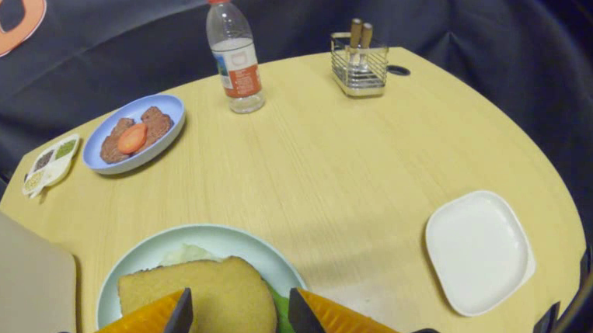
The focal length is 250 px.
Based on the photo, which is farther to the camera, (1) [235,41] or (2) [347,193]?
(1) [235,41]

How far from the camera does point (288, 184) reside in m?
0.284

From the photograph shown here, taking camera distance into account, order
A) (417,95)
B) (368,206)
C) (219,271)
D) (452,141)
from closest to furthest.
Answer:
(219,271) < (368,206) < (452,141) < (417,95)

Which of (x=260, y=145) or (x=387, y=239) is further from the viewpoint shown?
(x=260, y=145)

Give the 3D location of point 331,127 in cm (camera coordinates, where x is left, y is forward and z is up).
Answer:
(-5.2, 35.9, 6.4)

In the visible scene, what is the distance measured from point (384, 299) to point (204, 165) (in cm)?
27.8

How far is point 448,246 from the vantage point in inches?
7.89

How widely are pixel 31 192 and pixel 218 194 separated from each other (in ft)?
1.351

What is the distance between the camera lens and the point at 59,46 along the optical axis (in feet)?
1.133

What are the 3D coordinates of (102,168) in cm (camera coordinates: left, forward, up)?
(27.9, 28.4, 0.2)

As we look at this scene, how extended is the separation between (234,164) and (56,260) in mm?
263

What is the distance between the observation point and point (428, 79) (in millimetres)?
471

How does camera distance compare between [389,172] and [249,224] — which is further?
[389,172]

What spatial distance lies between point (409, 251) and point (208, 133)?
13.05 inches

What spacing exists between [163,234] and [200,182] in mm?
105

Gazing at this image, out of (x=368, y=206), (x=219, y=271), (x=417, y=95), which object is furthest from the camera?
(x=417, y=95)

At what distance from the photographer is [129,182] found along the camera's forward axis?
0.990 feet

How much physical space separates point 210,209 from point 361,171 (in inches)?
7.20

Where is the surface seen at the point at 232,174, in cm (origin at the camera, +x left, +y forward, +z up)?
(7.8, 30.1, -1.1)

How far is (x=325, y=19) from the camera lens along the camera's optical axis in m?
0.615

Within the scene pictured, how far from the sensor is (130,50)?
0.474 m

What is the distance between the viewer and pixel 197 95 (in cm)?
46.4

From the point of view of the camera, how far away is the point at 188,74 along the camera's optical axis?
59.8 centimetres
